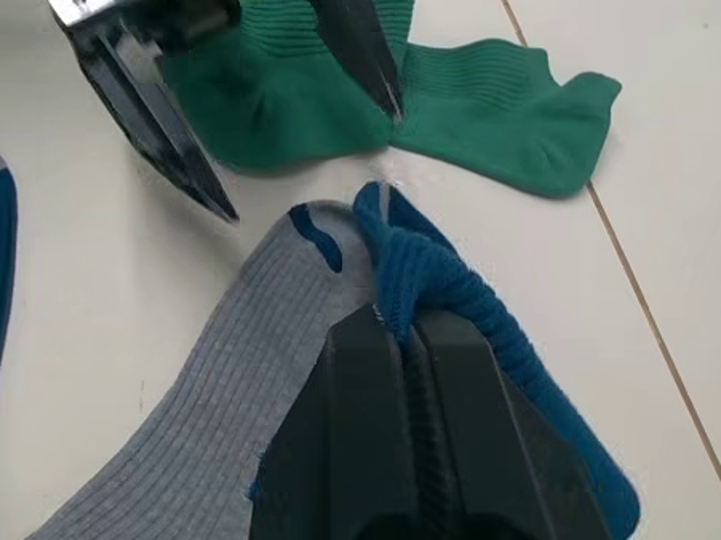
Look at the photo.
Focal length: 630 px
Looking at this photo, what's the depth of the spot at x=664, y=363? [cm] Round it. About 27 cm.
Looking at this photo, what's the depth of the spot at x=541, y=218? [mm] About 301 mm from the camera.
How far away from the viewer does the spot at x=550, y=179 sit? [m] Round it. Roughly 0.31 m from the viewpoint.
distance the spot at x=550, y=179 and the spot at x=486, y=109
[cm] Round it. They're about 5 cm apart.
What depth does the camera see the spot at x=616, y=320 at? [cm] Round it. Looks like 28 cm.
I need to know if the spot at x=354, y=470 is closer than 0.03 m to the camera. No.
